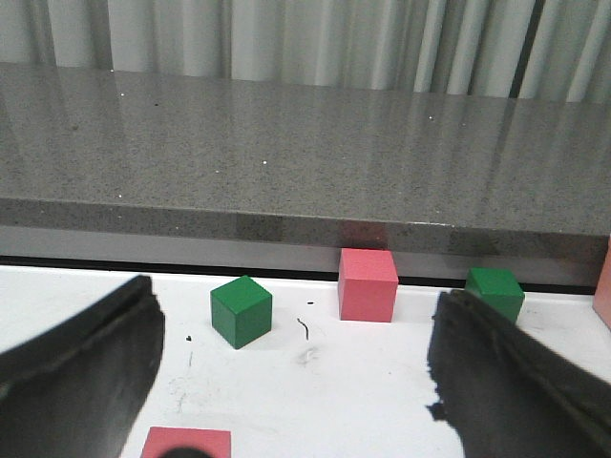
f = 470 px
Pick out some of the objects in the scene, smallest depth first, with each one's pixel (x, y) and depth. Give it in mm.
- red block: [159, 440], 339 mm
- green block: [241, 308], 481 mm
- red block: [368, 285], 522 mm
- green block: [498, 288], 537 mm

